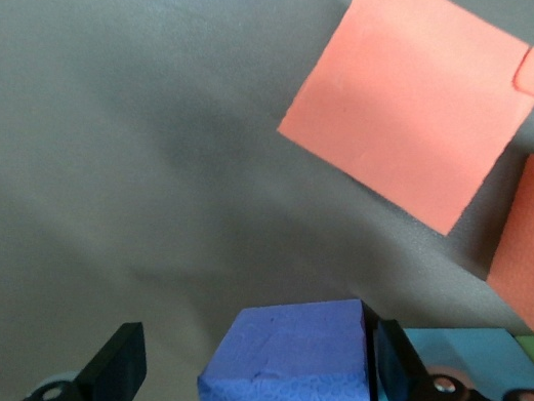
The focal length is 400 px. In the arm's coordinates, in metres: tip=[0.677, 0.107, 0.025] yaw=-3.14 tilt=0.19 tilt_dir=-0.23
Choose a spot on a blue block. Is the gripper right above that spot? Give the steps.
Blue block: at (287, 366)
Where the gripper would land: (262, 327)
Gap right in the picture ≈ 0.015 m
Gap up in the picture ≈ -0.003 m
Picture right, in the arm's axes = (cos(yaw), sin(yaw)) = (cos(-3.14), sin(-3.14)) = (-1.000, -0.002)
Picture up, in the arm's axes = (-sin(yaw), cos(yaw)) = (0.002, -1.000)
Move = gap right · picture right + gap up · picture up = 0.015 · (-1.000, -0.002) + (-0.003) · (0.002, -1.000) = (-0.015, 0.003) m
Goal = tip + move = (0.677, 0.107) + (-0.015, 0.003) = (0.662, 0.110) m
Length of the move = √((-0.015)² + 0.003²) = 0.015 m
Lined up (within 0.02 m)? 0.015 < 0.02, so yes
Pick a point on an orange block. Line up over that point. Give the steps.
Orange block: at (419, 91)
Where the gripper would land: (262, 327)
Gap right in the picture ≈ 0.057 m
Gap up in the picture ≈ 0.089 m
Picture right, in the arm's axes = (cos(yaw), sin(yaw)) = (cos(-3.14), sin(-3.14)) = (-1.000, -0.002)
Picture up, in the arm's axes = (-sin(yaw), cos(yaw)) = (0.002, -1.000)
Move = gap right · picture right + gap up · picture up = 0.057 · (-1.000, -0.002) + 0.089 · (0.002, -1.000) = (-0.057, -0.089) m
Goal = tip + move = (0.677, 0.107) + (-0.057, -0.089) = (0.620, 0.018) m
Length of the move = √((-0.057)² + (-0.089)²) = 0.106 m
Lined up to begin with (within 0.02 m)? 0.106 ≥ 0.02, so no
